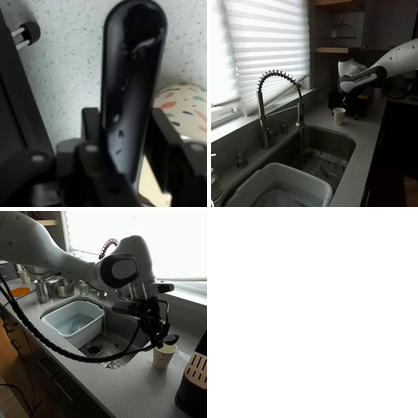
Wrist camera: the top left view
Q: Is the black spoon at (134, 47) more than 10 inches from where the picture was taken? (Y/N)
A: N.
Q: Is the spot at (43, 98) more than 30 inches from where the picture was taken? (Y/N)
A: N.
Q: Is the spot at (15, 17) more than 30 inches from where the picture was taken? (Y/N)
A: N.
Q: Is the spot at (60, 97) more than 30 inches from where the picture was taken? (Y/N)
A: N.
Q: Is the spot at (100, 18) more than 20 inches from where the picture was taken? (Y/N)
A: N.
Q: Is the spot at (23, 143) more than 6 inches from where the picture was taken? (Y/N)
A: Y.
